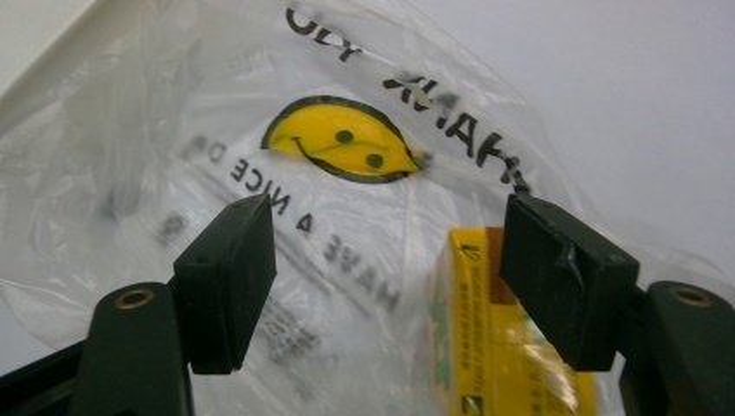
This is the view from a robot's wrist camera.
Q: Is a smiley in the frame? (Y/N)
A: Y
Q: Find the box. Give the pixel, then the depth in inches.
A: (x=493, y=338), 4 in
